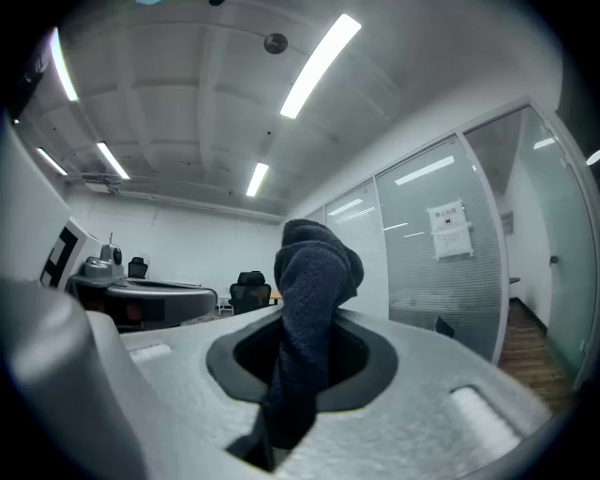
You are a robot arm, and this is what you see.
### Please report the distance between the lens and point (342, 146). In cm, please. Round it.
~260 centimeters

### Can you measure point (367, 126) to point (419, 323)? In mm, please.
~2998 millimeters

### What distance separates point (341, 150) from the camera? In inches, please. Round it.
~103 inches

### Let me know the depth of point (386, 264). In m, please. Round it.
~1.55 meters

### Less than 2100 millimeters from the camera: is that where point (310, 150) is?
no

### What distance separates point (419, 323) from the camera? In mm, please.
~1068 millimeters

